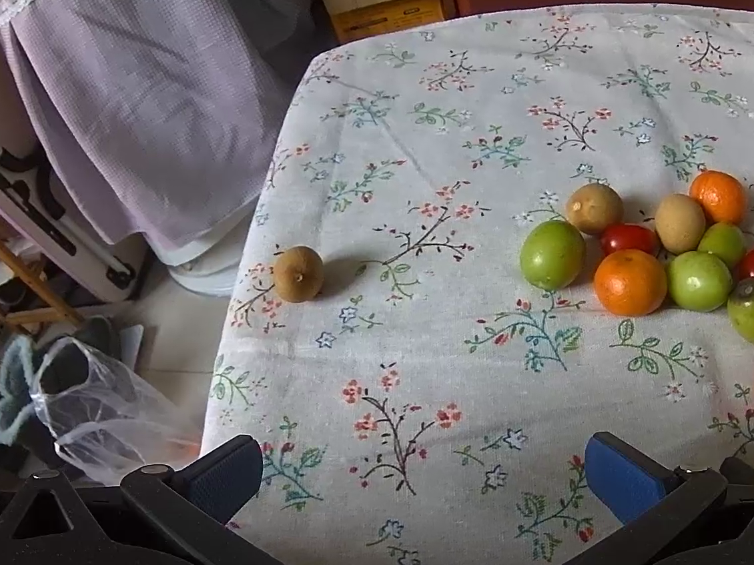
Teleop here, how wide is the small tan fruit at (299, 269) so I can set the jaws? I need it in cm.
2.5 cm or so.
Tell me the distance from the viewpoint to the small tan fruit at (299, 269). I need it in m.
It's 0.244 m away.
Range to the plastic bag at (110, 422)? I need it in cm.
42.2 cm.
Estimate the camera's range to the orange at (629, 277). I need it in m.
Close to 0.204 m.
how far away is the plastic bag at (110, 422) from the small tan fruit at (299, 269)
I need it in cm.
Approximately 33.6 cm.
